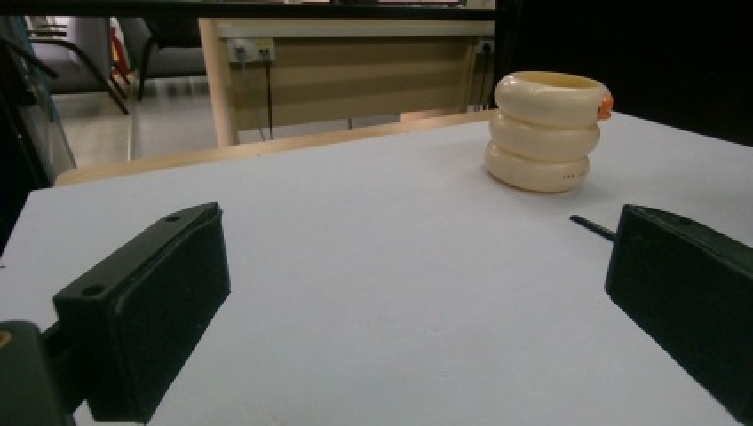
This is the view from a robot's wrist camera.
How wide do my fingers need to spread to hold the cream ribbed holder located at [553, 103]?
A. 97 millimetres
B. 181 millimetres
A
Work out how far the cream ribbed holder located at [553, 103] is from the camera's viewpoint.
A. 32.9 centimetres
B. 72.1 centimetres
A
